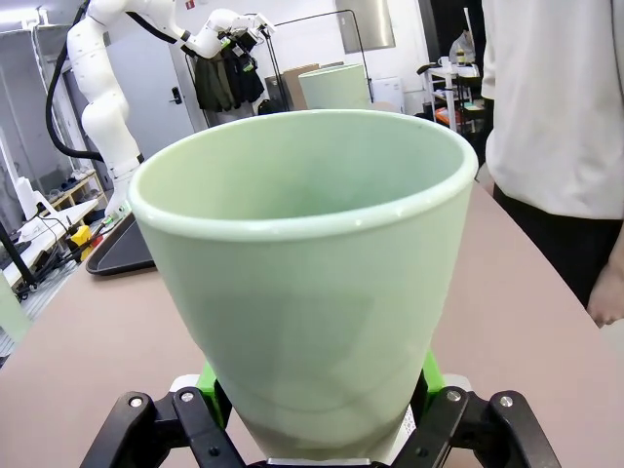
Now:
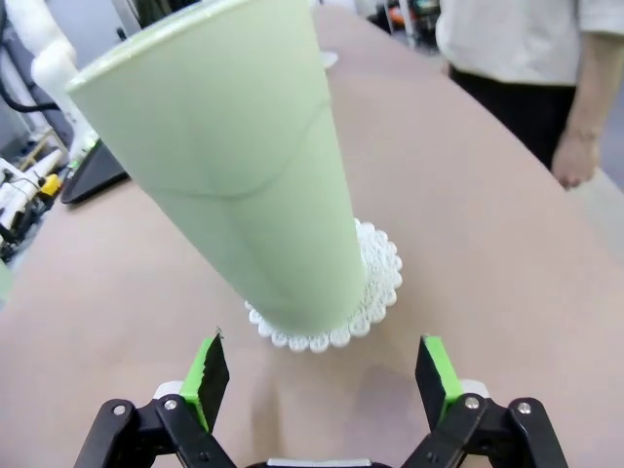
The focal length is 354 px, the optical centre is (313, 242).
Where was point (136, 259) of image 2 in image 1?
[154, 366]
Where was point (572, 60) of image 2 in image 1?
[621, 193]
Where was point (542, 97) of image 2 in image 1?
[587, 230]
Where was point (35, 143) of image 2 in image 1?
[76, 182]
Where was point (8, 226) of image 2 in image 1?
[29, 263]
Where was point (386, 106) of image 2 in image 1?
hidden
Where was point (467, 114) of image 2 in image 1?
[517, 264]
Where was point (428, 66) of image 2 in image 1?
[480, 198]
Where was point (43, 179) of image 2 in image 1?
[74, 229]
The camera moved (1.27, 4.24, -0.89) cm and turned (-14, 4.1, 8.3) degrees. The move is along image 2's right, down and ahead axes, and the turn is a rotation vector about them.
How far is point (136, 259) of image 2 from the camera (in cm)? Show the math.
Match in image 1: (154, 366)
Lens distortion: too large to triangulate
Depth by eye: about 28.5 cm
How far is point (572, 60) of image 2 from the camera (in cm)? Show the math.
Match in image 1: (621, 193)
Lens distortion: too large to triangulate
Depth by eye: about 33.8 cm
